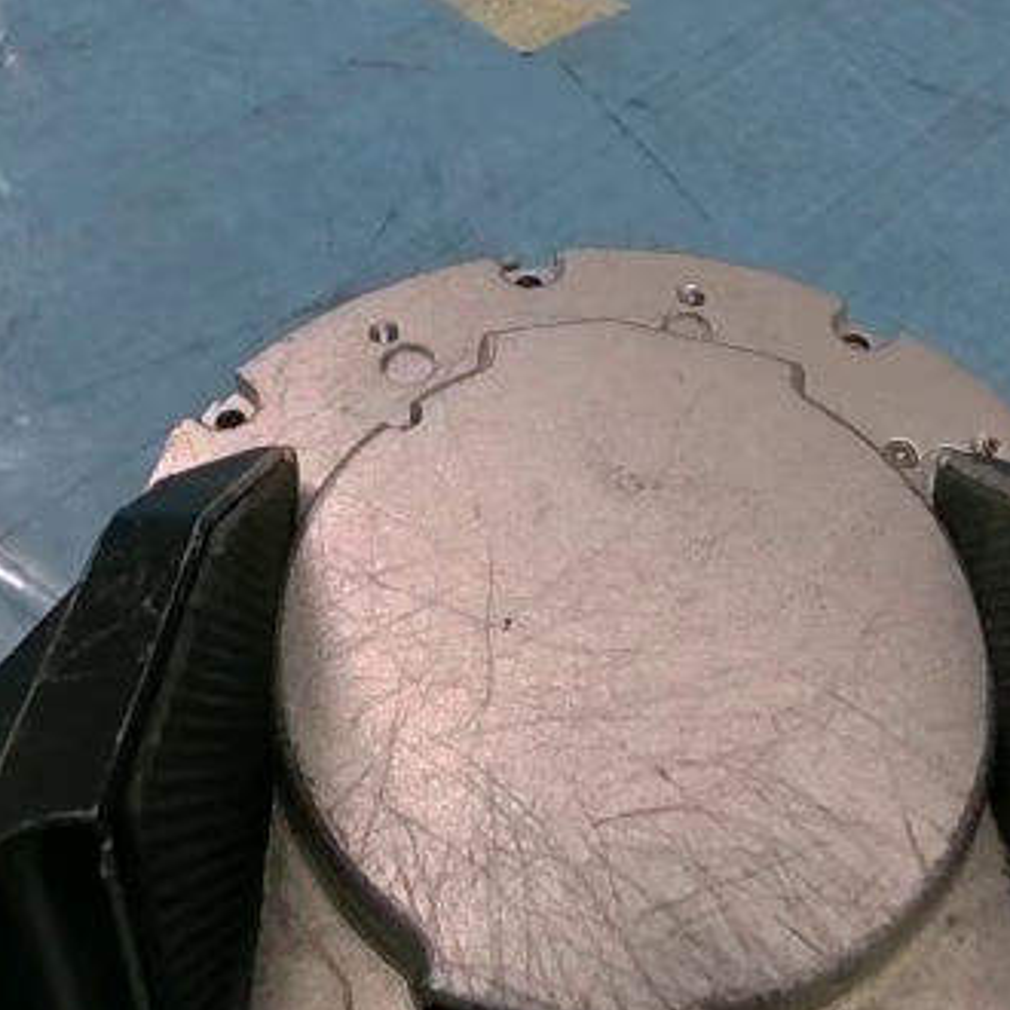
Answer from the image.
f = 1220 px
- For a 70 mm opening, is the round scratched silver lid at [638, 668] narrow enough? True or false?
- true
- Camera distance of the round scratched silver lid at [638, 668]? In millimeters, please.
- 90 mm
